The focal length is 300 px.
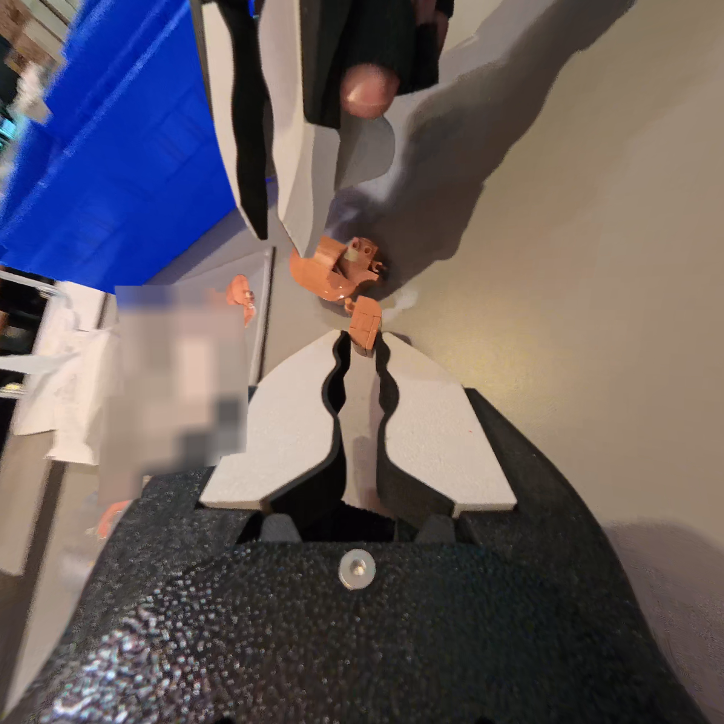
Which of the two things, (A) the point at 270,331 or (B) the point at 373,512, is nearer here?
(B) the point at 373,512

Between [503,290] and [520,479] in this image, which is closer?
[520,479]

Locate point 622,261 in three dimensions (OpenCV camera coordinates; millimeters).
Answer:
(109, -42, 127)

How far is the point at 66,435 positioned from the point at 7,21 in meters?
2.955

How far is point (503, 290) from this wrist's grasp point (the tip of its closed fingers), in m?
0.073

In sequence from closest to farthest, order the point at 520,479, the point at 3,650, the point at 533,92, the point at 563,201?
the point at 520,479, the point at 563,201, the point at 533,92, the point at 3,650

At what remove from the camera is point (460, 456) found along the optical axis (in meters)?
0.072

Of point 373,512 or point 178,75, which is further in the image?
point 178,75

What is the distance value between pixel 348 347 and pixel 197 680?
0.345 ft

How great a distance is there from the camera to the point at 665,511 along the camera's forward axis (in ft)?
0.337

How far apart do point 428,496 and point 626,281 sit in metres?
0.128

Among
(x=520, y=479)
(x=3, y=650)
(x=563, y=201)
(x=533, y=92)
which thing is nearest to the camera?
(x=520, y=479)

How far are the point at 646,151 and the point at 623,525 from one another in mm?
155

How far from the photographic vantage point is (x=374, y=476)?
154 millimetres

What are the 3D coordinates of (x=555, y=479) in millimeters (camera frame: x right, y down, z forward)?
(43, 26, 67)

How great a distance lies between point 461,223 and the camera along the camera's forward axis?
0.167 m

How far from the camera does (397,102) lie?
0.707ft

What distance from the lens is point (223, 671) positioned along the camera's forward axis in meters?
0.039

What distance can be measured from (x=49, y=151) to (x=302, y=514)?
50.8 centimetres

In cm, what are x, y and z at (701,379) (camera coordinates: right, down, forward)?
(11.9, 0.6, 10.7)

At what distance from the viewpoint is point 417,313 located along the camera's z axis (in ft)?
0.545

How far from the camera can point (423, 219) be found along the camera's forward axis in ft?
0.590

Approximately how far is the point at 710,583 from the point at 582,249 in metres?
0.126

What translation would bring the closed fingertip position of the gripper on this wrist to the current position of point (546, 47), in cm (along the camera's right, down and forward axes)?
(10.4, -16.5, 2.8)

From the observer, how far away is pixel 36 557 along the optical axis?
0.292m

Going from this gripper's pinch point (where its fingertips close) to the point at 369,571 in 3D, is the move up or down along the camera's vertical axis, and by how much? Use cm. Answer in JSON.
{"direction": "down", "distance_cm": 4.5}

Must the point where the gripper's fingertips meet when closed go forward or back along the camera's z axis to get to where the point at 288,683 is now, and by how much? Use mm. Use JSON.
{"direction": "back", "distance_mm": 104}
